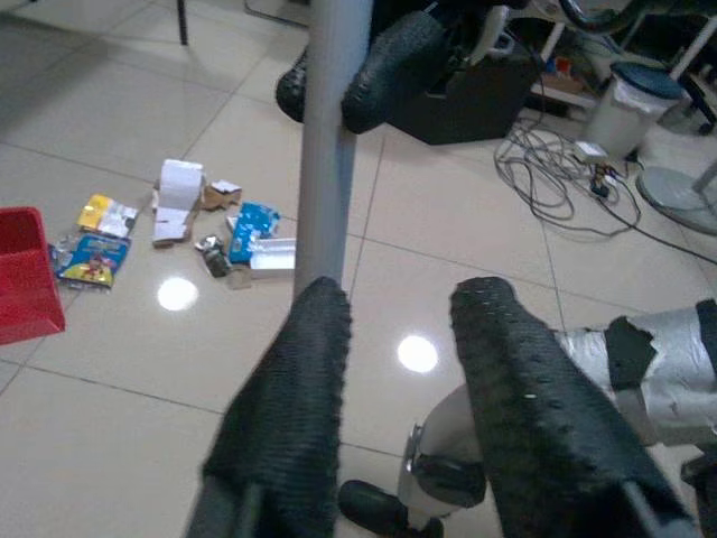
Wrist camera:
please estimate depth for the spot at pixel <418, 66>
(A) 181 millimeters
(B) 50 millimeters
(C) 95 millimeters
A
Tell me if the spot at pixel <379, 118> is beyond 90 millimeters from the camera.
(A) No
(B) Yes
B
Which lies at a shorter distance from the camera: the spot at pixel <119, 419> or the spot at pixel <617, 233>?
(A) the spot at pixel <119, 419>
(B) the spot at pixel <617, 233>
A
What's the distance to the spot at pixel <82, 243> from the camera position?
(A) 1481 millimeters
(B) 1014 millimeters
B
What is the depth value of the spot at pixel <57, 445>?
(A) 774 millimeters
(B) 1652 millimeters
A
